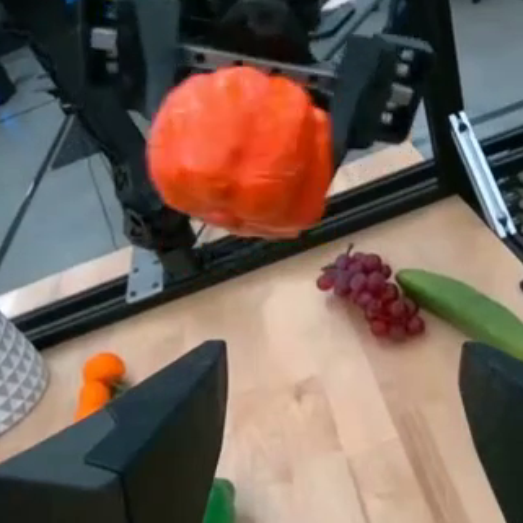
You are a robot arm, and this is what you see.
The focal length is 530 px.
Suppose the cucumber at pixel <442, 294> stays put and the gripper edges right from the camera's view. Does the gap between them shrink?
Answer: yes
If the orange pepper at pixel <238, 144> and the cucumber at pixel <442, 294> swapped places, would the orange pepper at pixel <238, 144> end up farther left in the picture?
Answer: no
